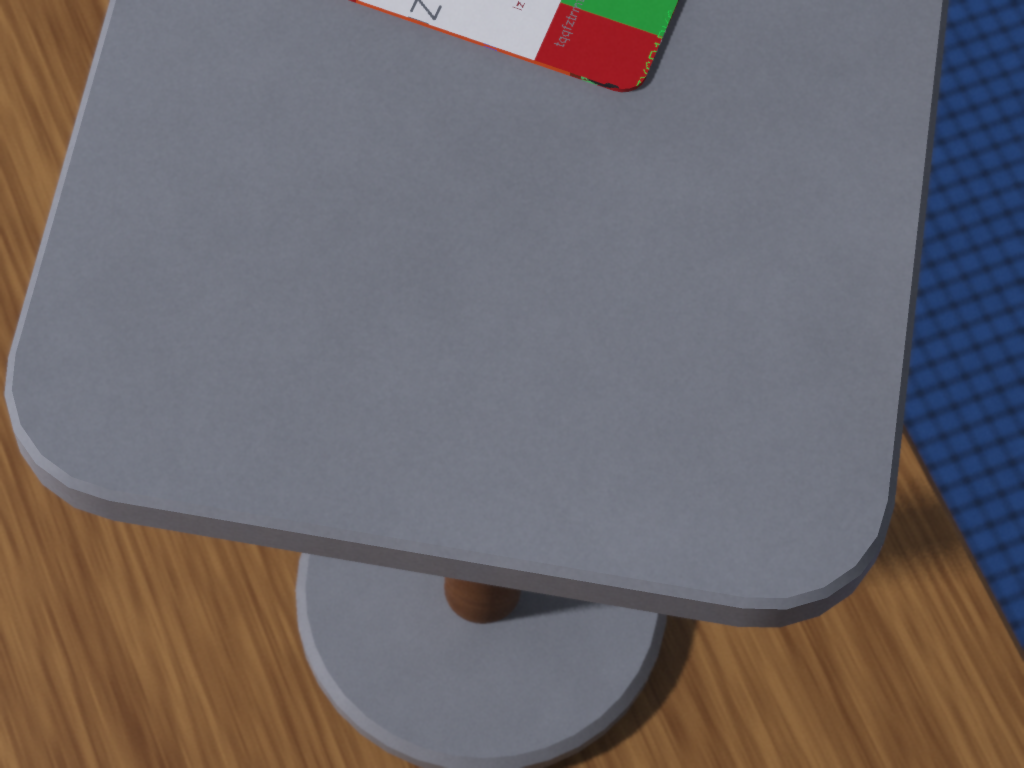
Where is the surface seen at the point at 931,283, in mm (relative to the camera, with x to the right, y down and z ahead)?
(233, -56, 1414)

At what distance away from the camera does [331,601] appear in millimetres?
510

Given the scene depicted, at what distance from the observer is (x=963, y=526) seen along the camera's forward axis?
4.429 ft

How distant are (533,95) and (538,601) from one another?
0.20m

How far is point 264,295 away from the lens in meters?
0.31

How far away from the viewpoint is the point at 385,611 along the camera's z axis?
0.51 meters

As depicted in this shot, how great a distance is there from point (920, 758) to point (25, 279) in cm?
21.4

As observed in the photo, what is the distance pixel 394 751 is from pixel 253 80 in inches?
8.22

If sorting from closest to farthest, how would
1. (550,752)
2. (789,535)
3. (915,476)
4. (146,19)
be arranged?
1. (789,535)
2. (146,19)
3. (550,752)
4. (915,476)

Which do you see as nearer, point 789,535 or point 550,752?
point 789,535

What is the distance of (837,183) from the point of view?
1.050 feet

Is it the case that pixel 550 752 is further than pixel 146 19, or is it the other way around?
pixel 550 752

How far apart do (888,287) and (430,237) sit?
0.06 meters

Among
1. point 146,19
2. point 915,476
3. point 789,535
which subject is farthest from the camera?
point 915,476

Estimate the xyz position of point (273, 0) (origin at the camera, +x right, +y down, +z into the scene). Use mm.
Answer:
(-31, -49, 329)

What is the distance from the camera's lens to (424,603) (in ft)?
1.67

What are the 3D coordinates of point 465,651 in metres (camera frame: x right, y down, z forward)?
(-0.009, 0.053, 0.506)

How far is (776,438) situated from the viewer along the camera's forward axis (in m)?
0.30

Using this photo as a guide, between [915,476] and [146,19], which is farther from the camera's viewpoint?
[915,476]

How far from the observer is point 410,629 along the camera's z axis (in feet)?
1.67

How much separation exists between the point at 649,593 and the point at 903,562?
24.0 cm

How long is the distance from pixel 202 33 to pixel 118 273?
0.118ft

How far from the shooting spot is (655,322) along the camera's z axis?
0.31 metres
